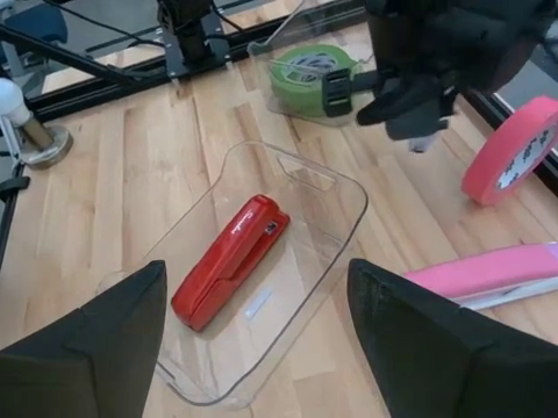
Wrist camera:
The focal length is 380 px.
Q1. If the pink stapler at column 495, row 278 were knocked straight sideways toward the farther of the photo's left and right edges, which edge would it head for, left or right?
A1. left

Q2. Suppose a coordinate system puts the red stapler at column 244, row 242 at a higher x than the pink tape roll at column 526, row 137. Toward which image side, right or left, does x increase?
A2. left

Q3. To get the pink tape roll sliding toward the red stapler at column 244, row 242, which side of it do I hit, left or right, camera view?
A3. right

